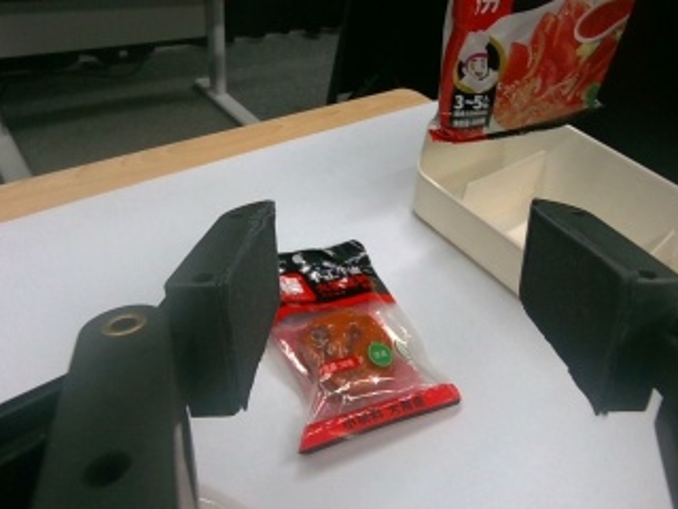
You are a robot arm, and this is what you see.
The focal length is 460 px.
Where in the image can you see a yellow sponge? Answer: Yellow sponge not found.
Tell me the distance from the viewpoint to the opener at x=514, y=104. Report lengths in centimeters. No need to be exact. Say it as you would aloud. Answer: Can't see any opener.
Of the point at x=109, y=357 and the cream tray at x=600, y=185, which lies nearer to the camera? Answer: The point at x=109, y=357.
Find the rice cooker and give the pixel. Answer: Rice cooker not found.
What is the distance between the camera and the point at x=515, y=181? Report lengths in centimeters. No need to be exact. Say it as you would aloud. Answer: Forty-three centimetres.
